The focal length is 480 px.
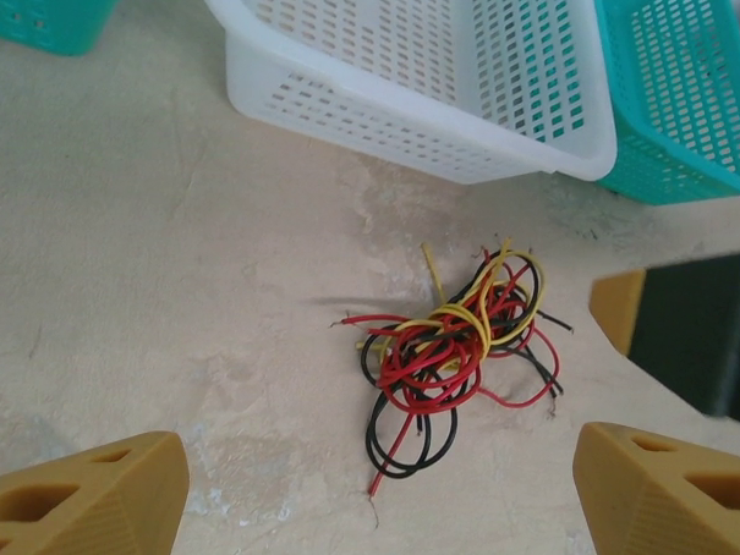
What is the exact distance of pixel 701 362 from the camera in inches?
6.43

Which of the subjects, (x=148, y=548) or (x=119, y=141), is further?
(x=119, y=141)

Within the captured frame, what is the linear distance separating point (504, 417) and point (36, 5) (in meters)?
0.351

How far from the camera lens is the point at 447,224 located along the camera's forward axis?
1.180 ft

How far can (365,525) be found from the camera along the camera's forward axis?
26.8cm

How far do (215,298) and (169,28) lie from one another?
0.557ft

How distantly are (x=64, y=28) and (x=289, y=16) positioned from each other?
0.493 ft

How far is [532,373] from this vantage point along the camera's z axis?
363mm

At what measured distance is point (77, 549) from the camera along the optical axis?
64 millimetres

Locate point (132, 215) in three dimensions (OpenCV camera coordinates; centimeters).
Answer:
(-12.4, -3.2, 24.9)

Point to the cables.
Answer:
(456, 350)

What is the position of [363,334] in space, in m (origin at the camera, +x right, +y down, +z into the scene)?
(-0.004, 0.036, 0.299)

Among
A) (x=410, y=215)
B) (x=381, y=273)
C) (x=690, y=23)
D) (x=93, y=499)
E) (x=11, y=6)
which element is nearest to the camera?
(x=93, y=499)

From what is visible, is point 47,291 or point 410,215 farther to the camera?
point 410,215

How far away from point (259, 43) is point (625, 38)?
0.573 metres

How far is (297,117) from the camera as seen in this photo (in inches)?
10.81

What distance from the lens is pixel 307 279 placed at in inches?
11.41

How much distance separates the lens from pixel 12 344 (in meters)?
0.210
